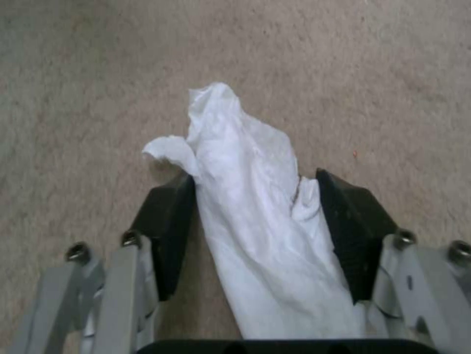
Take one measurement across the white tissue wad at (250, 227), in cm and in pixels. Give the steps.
Actual size ≈ 6.4 cm
Endpoints: (210, 249), (319, 190)
Size in the image = √((319 - 210)² + (249 - 190)²) = 124 px
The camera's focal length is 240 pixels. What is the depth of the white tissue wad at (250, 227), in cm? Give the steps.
Depth = focal length × actual size / size in the image = 240 × 6.4 / 124 = 12.4 cm
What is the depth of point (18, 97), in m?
0.152
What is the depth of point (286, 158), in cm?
13.8
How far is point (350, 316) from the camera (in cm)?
10.6
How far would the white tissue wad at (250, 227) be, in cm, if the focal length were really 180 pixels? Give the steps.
Depth = focal length × actual size / size in the image = 180 × 6.4 / 124 = 9.3 cm
